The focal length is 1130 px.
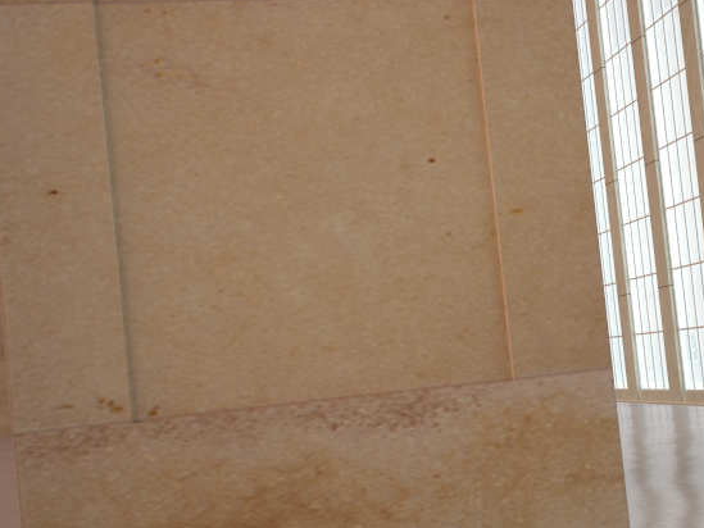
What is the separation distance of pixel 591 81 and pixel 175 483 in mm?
32192

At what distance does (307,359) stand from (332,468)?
563 millimetres

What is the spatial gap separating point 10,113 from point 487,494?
9.87 ft

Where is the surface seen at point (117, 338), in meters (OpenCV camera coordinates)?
(-1.13, 0.37, 5.63)

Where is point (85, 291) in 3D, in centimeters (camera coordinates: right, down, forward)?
(-128, 14, 563)

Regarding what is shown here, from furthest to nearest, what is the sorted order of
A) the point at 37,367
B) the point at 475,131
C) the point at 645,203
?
the point at 645,203 > the point at 475,131 > the point at 37,367

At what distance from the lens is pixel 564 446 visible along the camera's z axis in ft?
19.2

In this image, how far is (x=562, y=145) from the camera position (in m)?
6.02

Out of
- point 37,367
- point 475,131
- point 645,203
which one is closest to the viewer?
point 37,367

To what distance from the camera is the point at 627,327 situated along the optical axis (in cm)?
3399

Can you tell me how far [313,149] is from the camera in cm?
587

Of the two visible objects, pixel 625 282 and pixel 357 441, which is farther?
pixel 625 282

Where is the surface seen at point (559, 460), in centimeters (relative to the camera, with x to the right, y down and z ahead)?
(109, 103, 584)

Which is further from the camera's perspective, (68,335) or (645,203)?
(645,203)

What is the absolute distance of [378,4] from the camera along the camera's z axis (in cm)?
600

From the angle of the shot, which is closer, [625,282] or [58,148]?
[58,148]

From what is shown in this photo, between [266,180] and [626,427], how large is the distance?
15668 mm

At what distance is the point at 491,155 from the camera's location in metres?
5.96

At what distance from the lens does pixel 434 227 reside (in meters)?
5.91

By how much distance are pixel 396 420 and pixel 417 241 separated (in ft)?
3.06

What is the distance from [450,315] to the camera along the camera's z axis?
231 inches

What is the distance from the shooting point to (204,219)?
5.77 metres

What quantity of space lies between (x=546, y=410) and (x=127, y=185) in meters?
2.41
